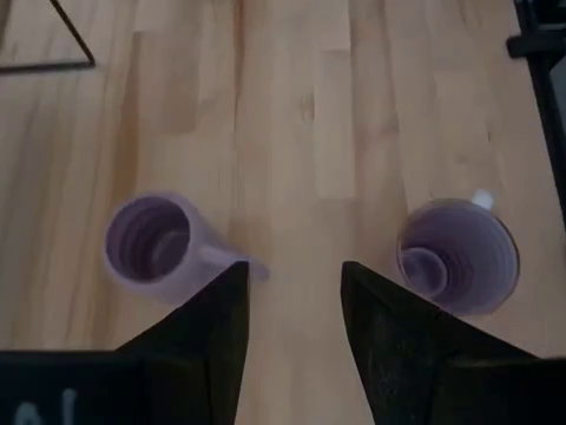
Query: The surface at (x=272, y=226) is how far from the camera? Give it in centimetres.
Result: 40
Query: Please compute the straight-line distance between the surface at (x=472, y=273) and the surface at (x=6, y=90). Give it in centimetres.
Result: 58
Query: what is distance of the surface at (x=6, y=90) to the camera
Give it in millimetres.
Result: 475
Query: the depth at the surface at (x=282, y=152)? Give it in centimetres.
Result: 43
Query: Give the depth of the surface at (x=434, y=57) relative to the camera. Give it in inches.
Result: 18
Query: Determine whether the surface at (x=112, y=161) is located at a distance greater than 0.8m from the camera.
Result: no
